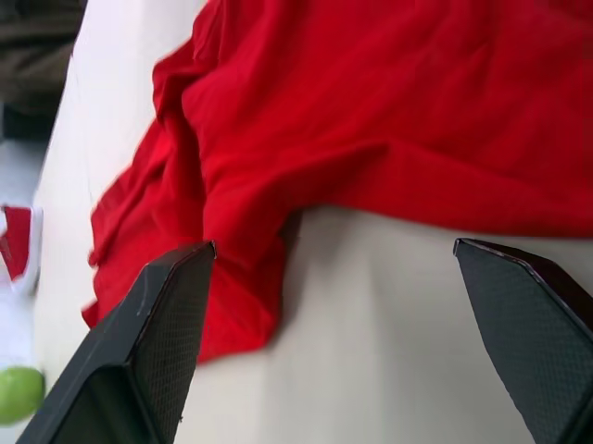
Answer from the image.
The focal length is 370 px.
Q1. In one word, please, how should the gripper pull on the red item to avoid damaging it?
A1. Gently

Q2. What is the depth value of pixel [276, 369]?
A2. ~15.9 centimeters

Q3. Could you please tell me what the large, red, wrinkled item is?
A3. It is a piece of red fabric, probably a garment such as a shirt.

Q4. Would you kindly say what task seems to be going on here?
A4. The gripper seems to be folding or straightening a red cloth on a pale table.

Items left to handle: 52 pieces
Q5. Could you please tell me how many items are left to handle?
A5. 52 pieces

